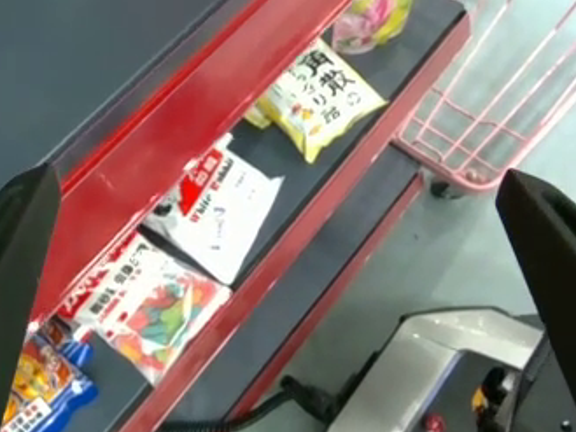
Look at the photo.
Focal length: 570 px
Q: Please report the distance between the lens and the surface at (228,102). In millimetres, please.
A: 254 millimetres
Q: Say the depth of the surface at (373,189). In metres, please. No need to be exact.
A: 1.15 metres
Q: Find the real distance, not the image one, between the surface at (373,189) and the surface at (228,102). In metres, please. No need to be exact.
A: 0.91 metres
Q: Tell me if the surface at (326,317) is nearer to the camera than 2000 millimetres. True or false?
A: true
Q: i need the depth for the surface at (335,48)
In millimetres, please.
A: 748 millimetres
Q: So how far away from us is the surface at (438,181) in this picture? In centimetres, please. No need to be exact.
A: 127 centimetres
